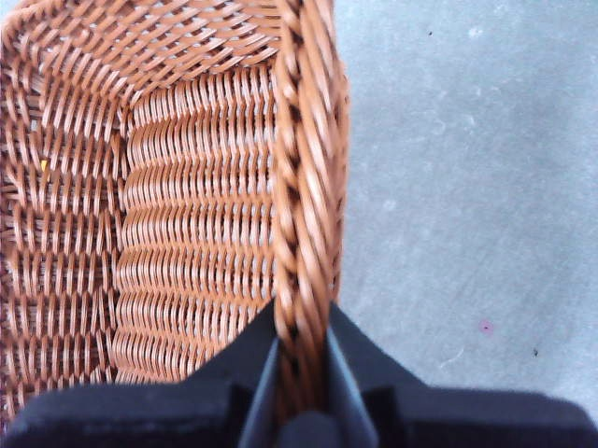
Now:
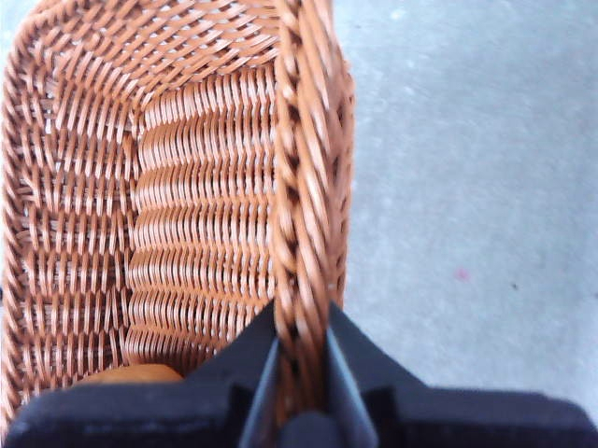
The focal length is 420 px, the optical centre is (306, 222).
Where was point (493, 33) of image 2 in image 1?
[573, 86]
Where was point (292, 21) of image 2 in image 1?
moved
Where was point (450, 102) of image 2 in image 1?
[513, 146]
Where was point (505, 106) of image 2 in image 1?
[567, 168]
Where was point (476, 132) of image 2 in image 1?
[532, 186]
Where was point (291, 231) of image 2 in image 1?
moved
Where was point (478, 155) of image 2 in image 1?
[530, 211]
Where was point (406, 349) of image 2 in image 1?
hidden
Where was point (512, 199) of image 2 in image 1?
[553, 265]
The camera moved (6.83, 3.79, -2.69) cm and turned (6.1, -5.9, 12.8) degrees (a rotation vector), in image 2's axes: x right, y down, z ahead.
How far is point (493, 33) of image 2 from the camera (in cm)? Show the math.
Same point in image 1: (573, 86)
Lens distortion: small
With the camera's turn undone = (573, 86) rotated by (-6.1, 5.9, -12.8) degrees = (592, 64)
Disparity in x = 592 − 493 = 99 px
Pixels from centre = 592 − 306 = 286 px
Depth = (focal length × move right − pixels from centre × move ahead) ÷ disparity = (420 × 6.83 − 286 × (-2.69)) ÷ 99 = (2868.6 − (-769.34)) ÷ 99 = 3637.94 ÷ 99 = 36.7 cm
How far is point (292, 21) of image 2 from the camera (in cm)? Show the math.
Same point in image 1: it moved, so can't triangulate
Depth by eye ≈ 9.8 cm
